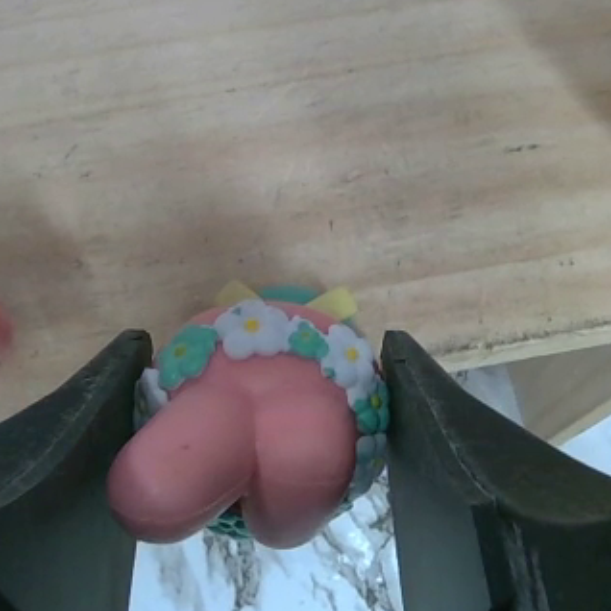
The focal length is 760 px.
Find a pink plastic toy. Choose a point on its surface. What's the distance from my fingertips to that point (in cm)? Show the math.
Where the fingertips would meet: pixel (268, 348), depth ≈ 14.9 cm
Pink plastic toy: pixel (262, 406), depth ≈ 11.2 cm
Forward = object depth - fingertip depth = 11.2 - 14.9 = -3.7 cm
Right of the fingertips ≈ 0.1 cm
Down from the fingertips ≈ 0.4 cm
Distance = √(forward² + right² + down²) = √((-3.7)² + 0.1² + 0.4²) = 3.7 cm
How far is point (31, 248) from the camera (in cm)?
18.8
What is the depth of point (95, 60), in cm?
21.1
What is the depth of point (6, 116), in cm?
20.5
